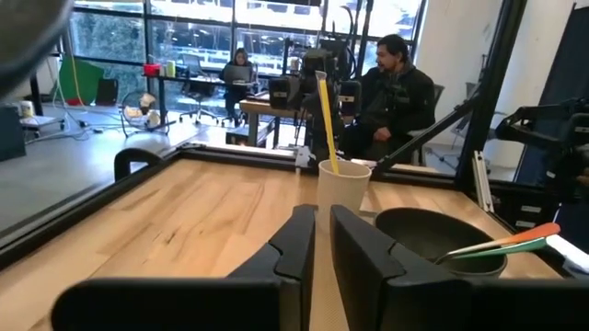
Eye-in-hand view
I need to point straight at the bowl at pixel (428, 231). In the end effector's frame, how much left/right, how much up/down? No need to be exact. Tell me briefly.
Move the gripper 17 cm right and 17 cm down.
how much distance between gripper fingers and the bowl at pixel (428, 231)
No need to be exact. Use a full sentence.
From the fingertips, the distance to the bowl at pixel (428, 231) comes to 36 cm.
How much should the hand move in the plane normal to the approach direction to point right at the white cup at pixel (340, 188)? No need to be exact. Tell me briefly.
Go 6 cm right and 13 cm down.
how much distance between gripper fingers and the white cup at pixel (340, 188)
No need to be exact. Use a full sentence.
From the fingertips, the distance to the white cup at pixel (340, 188) comes to 35 cm.
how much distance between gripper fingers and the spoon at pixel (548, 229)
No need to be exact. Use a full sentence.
From the fingertips, the distance to the spoon at pixel (548, 229) comes to 36 cm.
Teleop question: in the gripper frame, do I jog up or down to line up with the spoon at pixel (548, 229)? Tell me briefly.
The gripper should go down.
